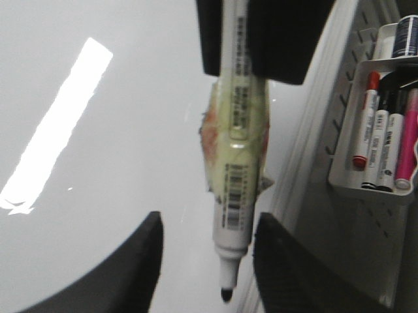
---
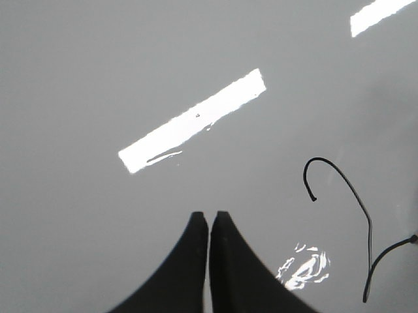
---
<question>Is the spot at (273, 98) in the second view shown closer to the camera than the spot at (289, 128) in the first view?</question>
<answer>no</answer>
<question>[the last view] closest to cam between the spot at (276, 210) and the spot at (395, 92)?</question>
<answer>the spot at (276, 210)</answer>
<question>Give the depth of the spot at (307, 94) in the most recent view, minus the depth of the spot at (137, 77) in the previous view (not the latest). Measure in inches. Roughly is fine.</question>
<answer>3 inches</answer>
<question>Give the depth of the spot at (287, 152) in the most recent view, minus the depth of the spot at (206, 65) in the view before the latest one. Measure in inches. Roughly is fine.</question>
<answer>7 inches</answer>
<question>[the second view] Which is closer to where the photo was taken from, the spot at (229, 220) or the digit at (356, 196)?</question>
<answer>the spot at (229, 220)</answer>
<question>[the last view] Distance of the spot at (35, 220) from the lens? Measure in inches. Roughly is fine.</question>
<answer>10 inches</answer>
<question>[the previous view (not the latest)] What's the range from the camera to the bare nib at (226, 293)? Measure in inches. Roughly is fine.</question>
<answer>5 inches</answer>
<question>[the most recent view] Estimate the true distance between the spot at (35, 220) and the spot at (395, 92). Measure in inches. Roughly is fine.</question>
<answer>14 inches</answer>
